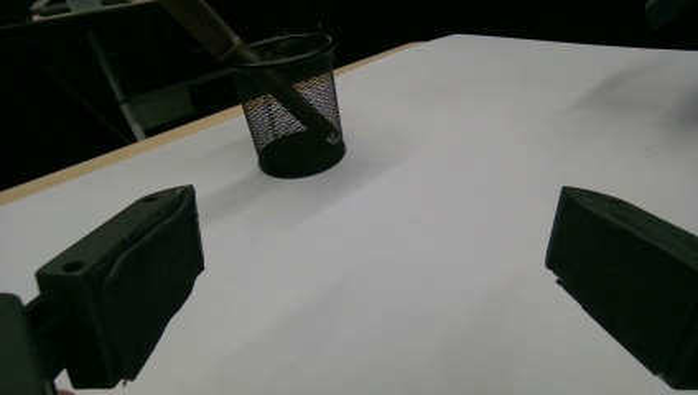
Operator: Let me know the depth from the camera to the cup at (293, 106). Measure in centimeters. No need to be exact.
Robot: ~28 cm
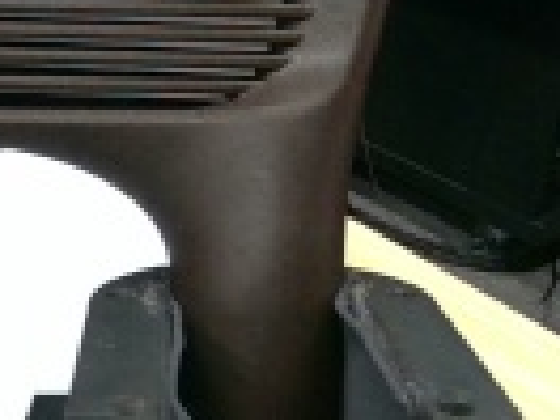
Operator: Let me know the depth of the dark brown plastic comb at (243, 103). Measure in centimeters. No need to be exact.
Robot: ~9 cm
